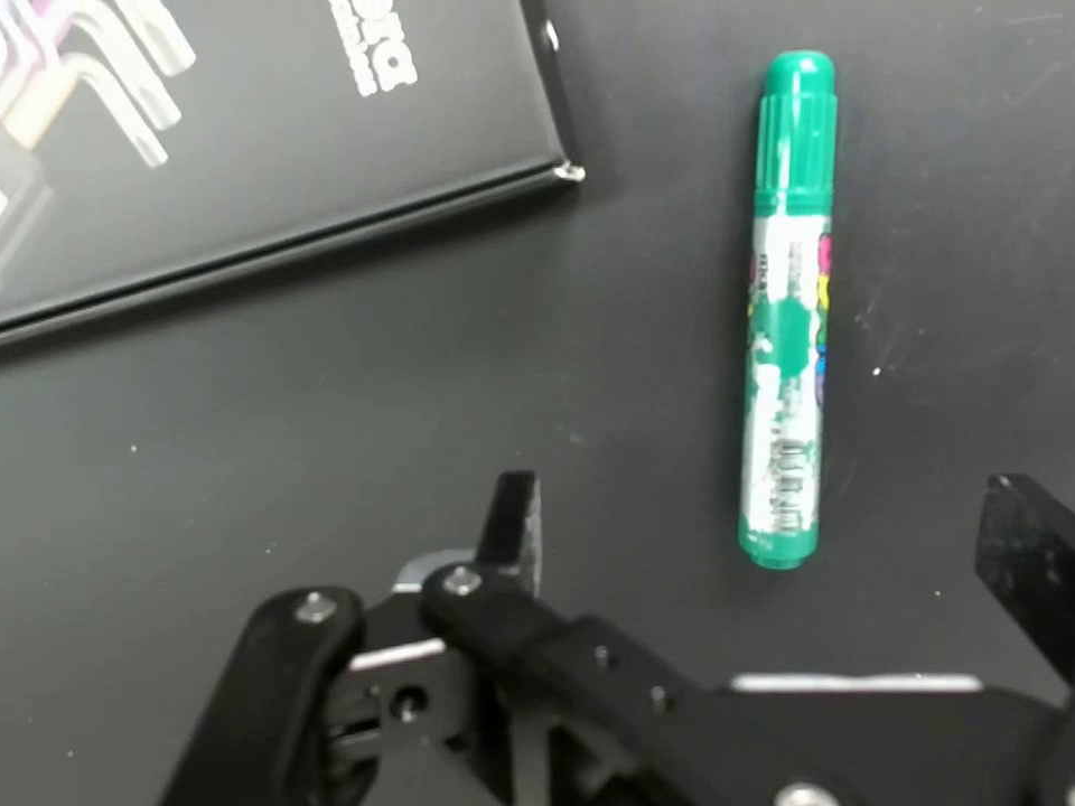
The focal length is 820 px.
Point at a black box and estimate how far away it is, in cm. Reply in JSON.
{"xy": [281, 169], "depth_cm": 16.6}
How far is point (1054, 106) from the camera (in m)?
0.185
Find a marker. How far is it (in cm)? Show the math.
Position in the image: (787, 337)
Endpoints: (776, 568), (798, 52)
Span in pixels = √((798 − 776)² + (568 − 52)²) = 516 px
Real span ≈ 11.9 cm
Distance = focal length × real span / span in pixels = 820 × 11.9 / 516 = 18.9 cm
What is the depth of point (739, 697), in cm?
8.9
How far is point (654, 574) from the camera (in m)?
0.226
